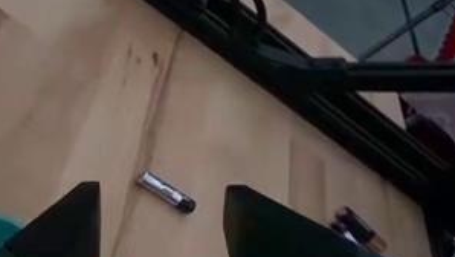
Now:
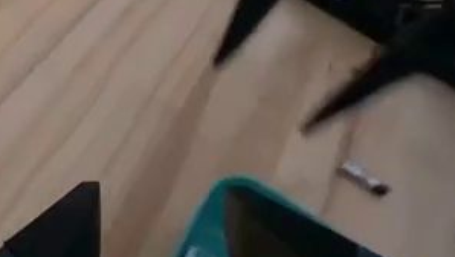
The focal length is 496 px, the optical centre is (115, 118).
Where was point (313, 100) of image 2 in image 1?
[108, 92]
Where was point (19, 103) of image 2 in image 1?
out of view
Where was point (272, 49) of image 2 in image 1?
[59, 26]
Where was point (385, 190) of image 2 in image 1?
[190, 206]
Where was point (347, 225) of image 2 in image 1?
out of view
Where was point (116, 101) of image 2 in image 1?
out of view
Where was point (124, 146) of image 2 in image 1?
out of view
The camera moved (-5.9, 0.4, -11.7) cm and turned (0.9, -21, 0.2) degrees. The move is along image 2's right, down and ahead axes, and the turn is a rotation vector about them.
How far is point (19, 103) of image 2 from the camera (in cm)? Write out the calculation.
Match in image 1: out of view, so can't triangulate
Depth by eye ~ 37.6 cm
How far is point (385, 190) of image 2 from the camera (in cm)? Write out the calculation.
Match in image 1: (190, 206)
Lens distortion: small
Corrected for the turn = (190, 206) rotated by (-0.9, 21, -0.2) degrees = (398, 226)
Disparity in y = 226 - 190 = 36 px
Pixels from centre = 226 - 118 = 108 px
Depth = (focal length * move down - pixels from centre * move ahead) / disparity = (496 * 0.4 - 108 * (-11.7)) / 36 = (198.4 - (-1263.6)) / 36 = 1462 / 36 = 40.6 cm
